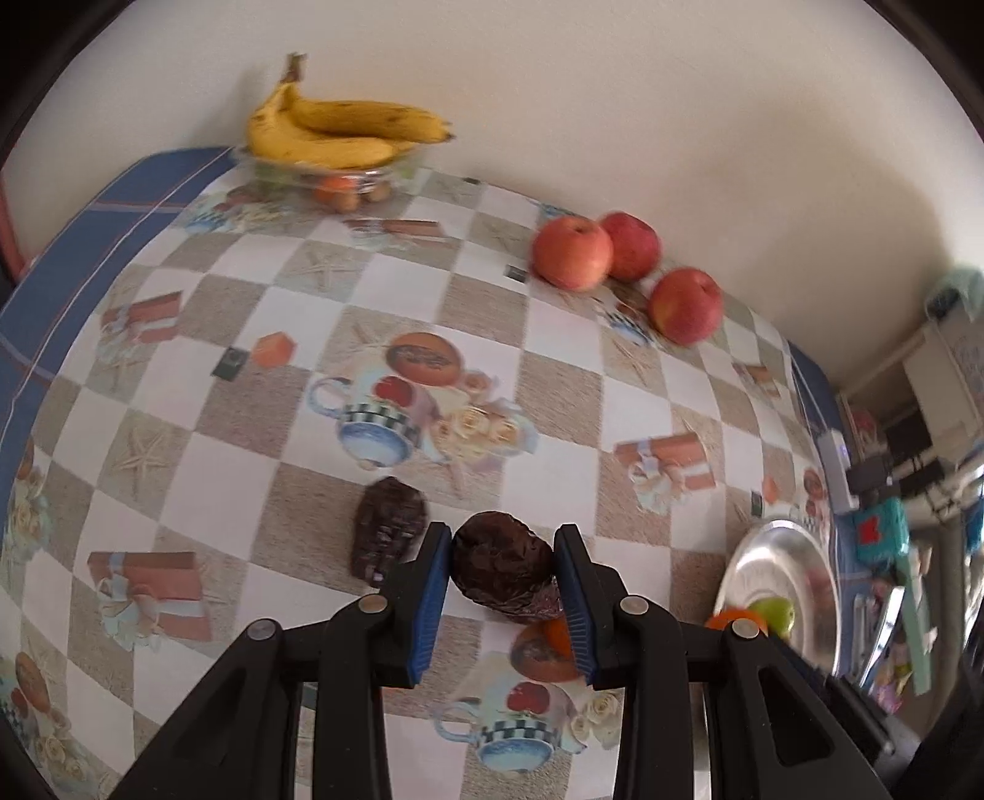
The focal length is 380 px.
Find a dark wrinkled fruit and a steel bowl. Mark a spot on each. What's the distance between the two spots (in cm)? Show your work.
Dark wrinkled fruit: at (391, 515), depth ≈ 16.6 cm
Steel bowl: at (777, 559), depth ≈ 26.0 cm
Offset across the image ≈ 31.2 cm
Depth offset = 26.0 - 16.6 = 9.4 cm
Straight-line distance = √(offset across the image² + depth offset²) = √(31.2² + 9.4²) = 32.6 cm
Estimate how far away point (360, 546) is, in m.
0.16
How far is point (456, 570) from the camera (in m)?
0.10
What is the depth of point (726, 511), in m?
0.26
